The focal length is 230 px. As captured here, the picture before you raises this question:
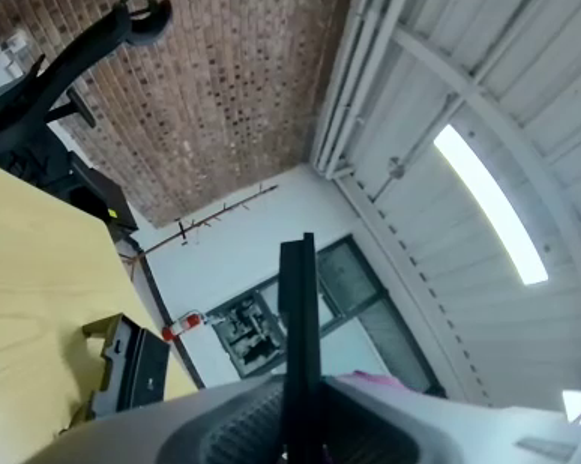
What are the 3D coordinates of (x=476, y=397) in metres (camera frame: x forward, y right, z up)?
(1.833, 2.322, -1.945)

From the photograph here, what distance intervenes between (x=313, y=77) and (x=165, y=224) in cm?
211.8

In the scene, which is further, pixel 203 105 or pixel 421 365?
pixel 421 365

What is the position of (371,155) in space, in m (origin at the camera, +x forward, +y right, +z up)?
(2.400, 0.873, 0.856)

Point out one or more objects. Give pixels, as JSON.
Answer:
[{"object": "handset", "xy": [298, 386]}]

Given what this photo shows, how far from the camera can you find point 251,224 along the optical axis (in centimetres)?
265.3

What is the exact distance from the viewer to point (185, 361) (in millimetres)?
2047

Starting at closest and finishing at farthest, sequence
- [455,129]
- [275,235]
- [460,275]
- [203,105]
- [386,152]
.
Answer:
[455,129], [203,105], [460,275], [386,152], [275,235]

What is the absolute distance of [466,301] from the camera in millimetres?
1868

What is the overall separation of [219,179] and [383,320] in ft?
8.286

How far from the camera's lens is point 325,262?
277.6 centimetres

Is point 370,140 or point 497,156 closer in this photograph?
point 497,156

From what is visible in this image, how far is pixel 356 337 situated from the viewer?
2.427 metres

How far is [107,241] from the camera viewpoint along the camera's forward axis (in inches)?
19.57

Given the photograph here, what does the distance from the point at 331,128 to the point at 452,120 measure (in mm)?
1147

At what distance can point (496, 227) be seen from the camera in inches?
43.68

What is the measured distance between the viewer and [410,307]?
7.838 feet

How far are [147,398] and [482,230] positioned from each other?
2.189 meters
